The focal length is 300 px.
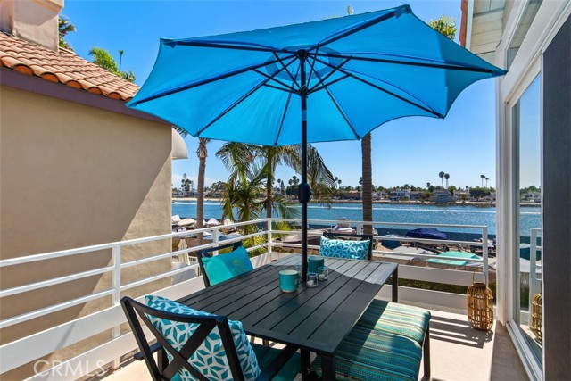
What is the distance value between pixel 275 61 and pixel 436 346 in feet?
10.7

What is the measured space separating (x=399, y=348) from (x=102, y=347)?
253 cm

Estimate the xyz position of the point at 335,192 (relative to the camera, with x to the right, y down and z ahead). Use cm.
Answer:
(167, 6, 1006)

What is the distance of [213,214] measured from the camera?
50406 millimetres

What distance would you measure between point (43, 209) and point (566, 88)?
15.7ft

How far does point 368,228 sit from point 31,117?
6.67 meters

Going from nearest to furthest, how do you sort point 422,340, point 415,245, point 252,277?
point 422,340 < point 252,277 < point 415,245

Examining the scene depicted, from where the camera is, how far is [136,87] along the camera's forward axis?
194 inches

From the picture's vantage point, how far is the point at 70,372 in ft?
7.97

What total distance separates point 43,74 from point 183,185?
31.8 m

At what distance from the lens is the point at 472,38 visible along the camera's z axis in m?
4.19

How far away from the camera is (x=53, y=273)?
358 centimetres

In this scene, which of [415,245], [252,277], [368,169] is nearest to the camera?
[252,277]

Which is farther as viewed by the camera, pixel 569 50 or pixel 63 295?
pixel 63 295

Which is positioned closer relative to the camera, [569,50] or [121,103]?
[569,50]

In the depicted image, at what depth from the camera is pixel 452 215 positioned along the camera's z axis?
41.4 m

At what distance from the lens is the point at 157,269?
4.94m

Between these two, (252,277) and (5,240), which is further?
(5,240)

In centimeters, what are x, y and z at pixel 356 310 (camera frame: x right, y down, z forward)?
(43, 74, 182)

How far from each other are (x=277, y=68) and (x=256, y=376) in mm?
2315

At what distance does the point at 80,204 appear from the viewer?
384 centimetres

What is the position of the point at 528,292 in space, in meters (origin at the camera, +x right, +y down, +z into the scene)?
(2.18, 0.91, 2.67)

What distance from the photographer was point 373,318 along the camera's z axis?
7.63 ft
